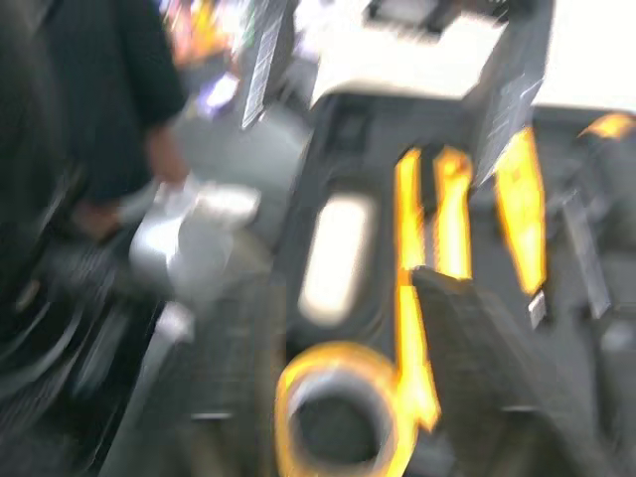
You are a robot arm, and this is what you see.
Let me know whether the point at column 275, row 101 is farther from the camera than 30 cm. No
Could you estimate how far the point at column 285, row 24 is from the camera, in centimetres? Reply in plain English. Maybe 13.8 cm.
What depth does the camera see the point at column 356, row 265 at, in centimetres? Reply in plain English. Around 18.5 cm.
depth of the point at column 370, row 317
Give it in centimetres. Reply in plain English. 15.5 cm.
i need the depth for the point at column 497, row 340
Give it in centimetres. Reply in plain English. Roughly 6.4 cm.
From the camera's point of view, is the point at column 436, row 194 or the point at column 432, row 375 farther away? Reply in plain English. That would be the point at column 436, row 194.
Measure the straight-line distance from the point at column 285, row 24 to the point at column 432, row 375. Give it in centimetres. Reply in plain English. 12.4 cm
